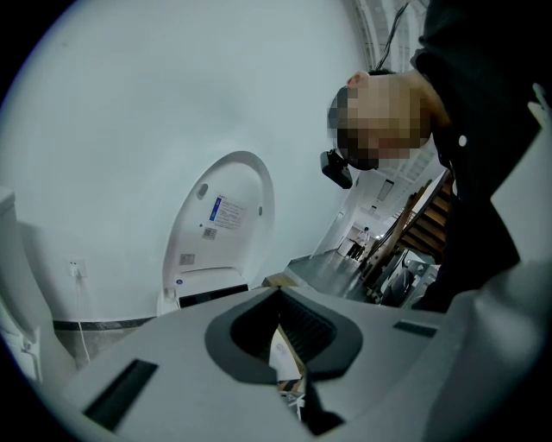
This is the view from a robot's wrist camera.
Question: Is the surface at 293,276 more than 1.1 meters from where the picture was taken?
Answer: yes

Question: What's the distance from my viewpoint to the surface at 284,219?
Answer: 0.93 meters

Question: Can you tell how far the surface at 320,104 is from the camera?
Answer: 0.57 meters

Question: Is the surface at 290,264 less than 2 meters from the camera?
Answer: yes

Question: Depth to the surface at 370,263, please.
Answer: 2.73 meters

